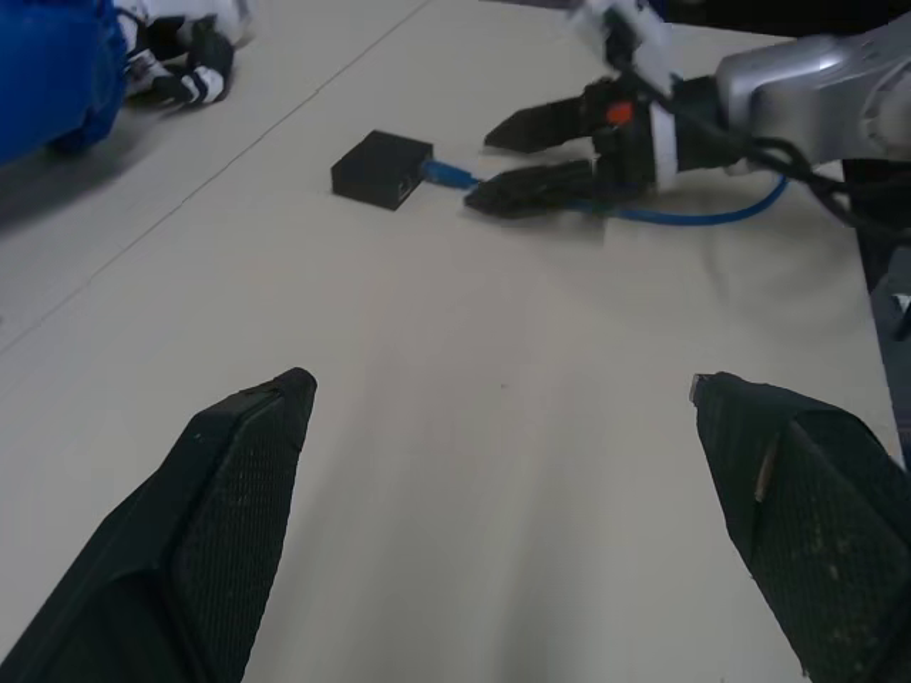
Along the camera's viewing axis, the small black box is 34 cm out.
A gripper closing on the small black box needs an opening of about 5 cm.
